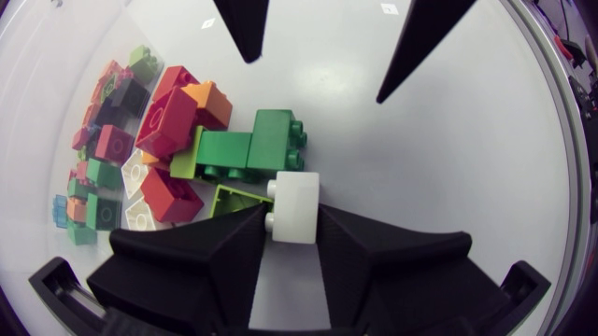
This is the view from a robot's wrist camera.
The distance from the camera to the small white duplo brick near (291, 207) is 9 centimetres.
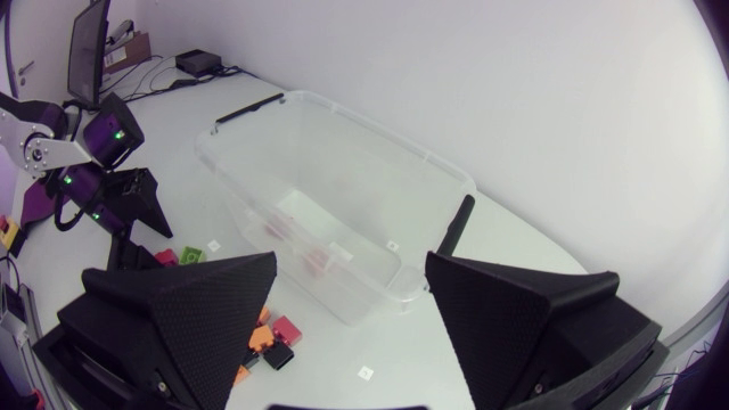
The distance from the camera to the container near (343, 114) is 34 centimetres.
